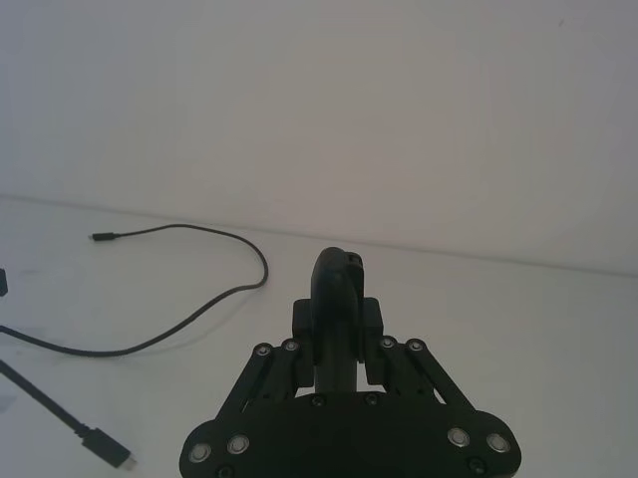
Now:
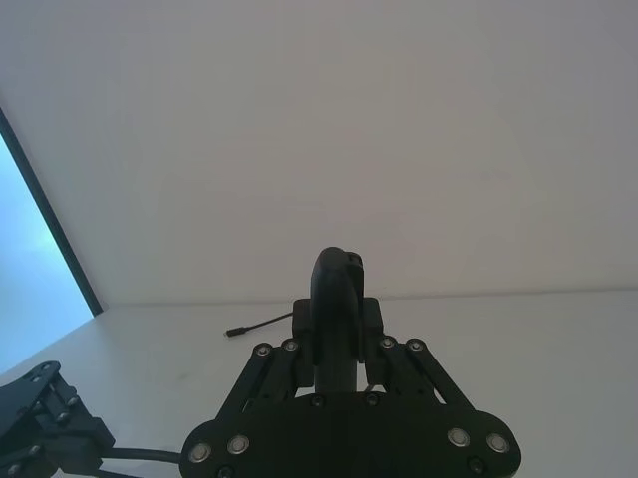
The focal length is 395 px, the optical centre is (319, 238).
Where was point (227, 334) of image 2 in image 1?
[93, 237]
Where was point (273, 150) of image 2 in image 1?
[178, 47]
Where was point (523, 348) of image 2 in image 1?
[376, 290]
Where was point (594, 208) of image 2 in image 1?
[465, 180]
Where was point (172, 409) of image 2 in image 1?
[5, 300]
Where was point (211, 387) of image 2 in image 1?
[59, 285]
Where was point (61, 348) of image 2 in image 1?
out of view
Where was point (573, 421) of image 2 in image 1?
hidden
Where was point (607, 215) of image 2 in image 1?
[474, 188]
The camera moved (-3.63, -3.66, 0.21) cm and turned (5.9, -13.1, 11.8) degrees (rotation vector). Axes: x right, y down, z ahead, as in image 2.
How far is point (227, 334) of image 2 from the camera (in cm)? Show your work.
Same point in image 1: (93, 237)
Lens distortion: small
Corrected for the turn = (93, 237) rotated by (-5.9, 13.1, -11.8) degrees = (207, 310)
Disparity in y = 310 - 334 = -24 px
Pixels from centre = 310 - 238 = 72 px
Depth = (focal length * move down - pixels from centre * move ahead) / disparity = (395 * (-3.66) - 72 * 0.21) / (-24) = (-1445.7 - 15.12) / (-24) = -1460.82 / (-24) = 60.9 cm
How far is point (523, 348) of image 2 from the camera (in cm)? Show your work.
Same point in image 1: (376, 290)
Lens distortion: small
Corrected for the turn = (376, 290) rotated by (-5.9, 13.1, -11.8) degrees = (490, 313)
Disparity in y = 313 - 348 = -35 px
Pixels from centre = 313 - 238 = 75 px
Depth = (focal length * move down - pixels from centre * move ahead) / disparity = (395 * (-3.66) - 75 * 0.21) / (-35) = (-1445.7 - 15.75) / (-35) = -1461.45 / (-35) = 41.8 cm
